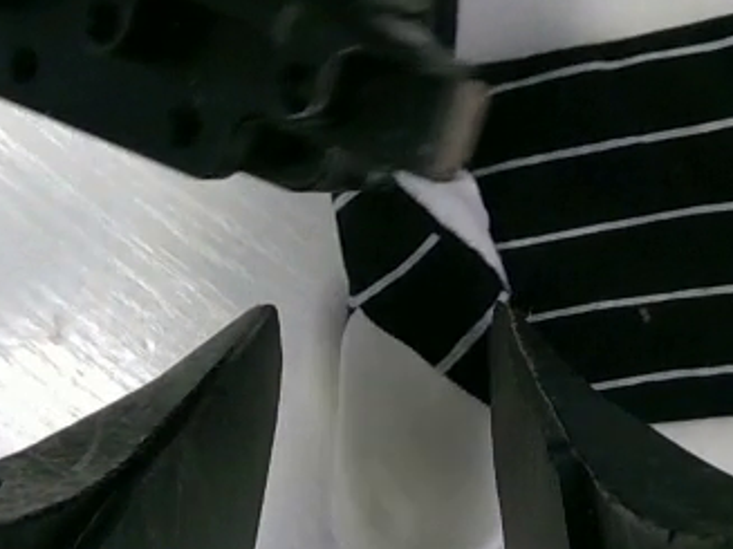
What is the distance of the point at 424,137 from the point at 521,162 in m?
0.107

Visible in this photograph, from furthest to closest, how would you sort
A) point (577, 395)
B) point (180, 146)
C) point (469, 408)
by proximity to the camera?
point (469, 408)
point (577, 395)
point (180, 146)

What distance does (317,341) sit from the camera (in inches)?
7.13

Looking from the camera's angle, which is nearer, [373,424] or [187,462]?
[187,462]

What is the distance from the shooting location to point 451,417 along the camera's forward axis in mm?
168

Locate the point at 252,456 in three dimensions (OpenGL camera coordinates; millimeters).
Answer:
(-16, -26, -128)

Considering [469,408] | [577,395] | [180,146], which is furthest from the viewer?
[469,408]

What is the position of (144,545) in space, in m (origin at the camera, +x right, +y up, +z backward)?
(-0.020, -0.024, -0.080)

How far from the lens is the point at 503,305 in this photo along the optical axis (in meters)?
0.154

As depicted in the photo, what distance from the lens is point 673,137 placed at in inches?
6.79

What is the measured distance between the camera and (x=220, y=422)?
0.108m

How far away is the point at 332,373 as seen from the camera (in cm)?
18.2

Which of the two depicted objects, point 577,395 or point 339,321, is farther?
point 339,321

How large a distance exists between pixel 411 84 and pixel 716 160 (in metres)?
0.122

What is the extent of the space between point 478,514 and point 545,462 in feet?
0.301

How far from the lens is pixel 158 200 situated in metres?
0.181

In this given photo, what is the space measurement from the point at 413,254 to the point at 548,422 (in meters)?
0.072

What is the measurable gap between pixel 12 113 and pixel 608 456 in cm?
14.4

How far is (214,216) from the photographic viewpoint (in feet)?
0.595

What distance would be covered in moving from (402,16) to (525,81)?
0.113m

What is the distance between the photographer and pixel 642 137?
0.173 m

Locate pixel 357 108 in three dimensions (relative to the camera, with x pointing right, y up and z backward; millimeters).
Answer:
(-1, 14, -71)

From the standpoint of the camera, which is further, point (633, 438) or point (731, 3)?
point (731, 3)
